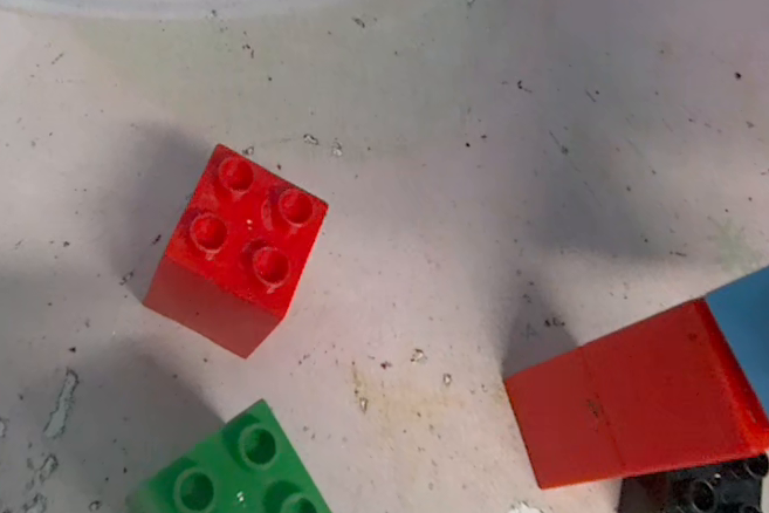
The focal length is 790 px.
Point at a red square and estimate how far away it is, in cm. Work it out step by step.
Pixel: (241, 243)
Endpoints: (178, 224), (296, 283)
Apparent size = sqrt((296 - 178)**2 + (283 - 224)**2) = 132 px
Actual size ~ 3.1 cm
Depth = focal length * actual size / apparent size = 790 * 3.1 / 132 = 18.6 cm
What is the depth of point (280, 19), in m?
0.261
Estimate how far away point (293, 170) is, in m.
0.243
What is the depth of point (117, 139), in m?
0.231
